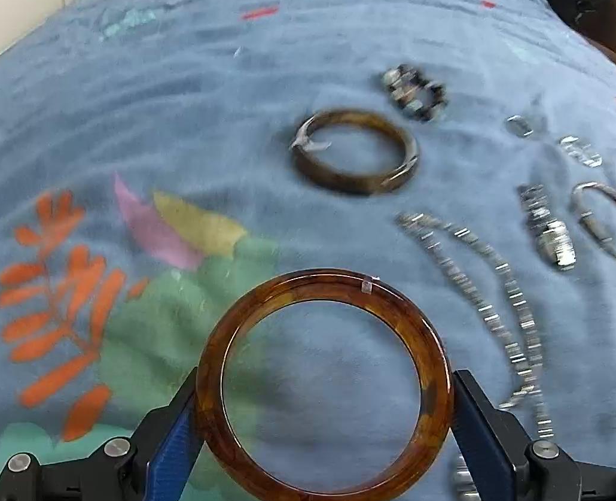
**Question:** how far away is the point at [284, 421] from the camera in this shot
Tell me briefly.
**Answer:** Estimated at 13.1cm.

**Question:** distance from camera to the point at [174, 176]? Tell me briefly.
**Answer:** Depth: 19.7cm.

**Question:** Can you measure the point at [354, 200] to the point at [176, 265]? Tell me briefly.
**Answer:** Around 9.7cm, point to point.

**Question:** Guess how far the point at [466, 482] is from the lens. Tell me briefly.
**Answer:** Roughly 11.5cm.

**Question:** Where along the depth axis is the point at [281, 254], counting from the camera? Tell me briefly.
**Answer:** Approximately 17.2cm.

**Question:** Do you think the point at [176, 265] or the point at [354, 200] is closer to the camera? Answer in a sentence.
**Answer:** The point at [176, 265] is the nearer one.

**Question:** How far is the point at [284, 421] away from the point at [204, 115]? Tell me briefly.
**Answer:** About 19.4cm.

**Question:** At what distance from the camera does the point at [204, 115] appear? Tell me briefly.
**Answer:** Roughly 22.9cm.

